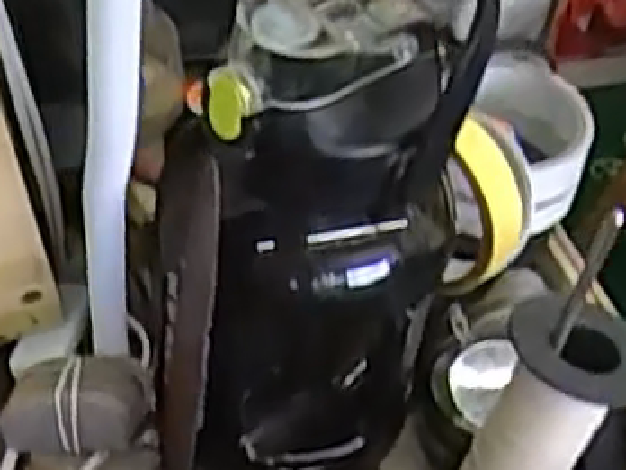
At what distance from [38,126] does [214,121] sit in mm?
166

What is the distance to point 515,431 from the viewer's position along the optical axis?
47.9 cm

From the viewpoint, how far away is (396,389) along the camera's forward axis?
554mm

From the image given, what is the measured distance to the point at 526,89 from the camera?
632 mm

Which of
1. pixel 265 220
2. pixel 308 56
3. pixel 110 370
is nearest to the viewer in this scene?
pixel 308 56

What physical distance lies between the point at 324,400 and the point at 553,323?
127 mm

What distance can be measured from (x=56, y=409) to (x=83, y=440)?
20mm

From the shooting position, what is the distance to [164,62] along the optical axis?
572 mm

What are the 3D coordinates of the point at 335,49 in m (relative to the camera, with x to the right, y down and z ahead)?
(0.008, -0.065, 0.423)

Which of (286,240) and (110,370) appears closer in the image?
(286,240)

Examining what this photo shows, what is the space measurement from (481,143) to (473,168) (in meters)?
0.019

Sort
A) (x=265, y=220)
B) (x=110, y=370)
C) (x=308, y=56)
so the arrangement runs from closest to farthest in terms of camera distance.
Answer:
(x=308, y=56) → (x=265, y=220) → (x=110, y=370)

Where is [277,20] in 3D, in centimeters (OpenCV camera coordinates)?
(-1.3, -7.6, 42.9)

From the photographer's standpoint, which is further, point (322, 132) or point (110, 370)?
point (110, 370)

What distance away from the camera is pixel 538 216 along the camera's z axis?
58.9cm

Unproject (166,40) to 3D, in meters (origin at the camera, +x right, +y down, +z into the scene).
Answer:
(-0.069, -0.092, 0.566)

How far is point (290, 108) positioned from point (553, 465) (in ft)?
0.598

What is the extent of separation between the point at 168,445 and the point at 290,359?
6.8cm

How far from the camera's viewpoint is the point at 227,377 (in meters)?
0.549

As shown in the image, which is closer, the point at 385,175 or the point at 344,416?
the point at 385,175

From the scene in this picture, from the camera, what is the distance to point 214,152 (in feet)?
1.422

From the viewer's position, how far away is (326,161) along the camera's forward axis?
43.0 cm

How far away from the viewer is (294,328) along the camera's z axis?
542 mm
